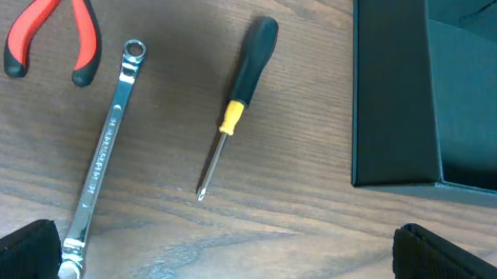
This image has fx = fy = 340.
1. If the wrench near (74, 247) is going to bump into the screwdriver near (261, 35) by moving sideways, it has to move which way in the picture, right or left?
right
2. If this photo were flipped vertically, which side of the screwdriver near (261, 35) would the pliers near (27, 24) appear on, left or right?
left
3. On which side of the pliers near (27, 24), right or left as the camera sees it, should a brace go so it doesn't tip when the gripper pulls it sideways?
right
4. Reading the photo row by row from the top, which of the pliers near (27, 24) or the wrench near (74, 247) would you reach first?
the pliers
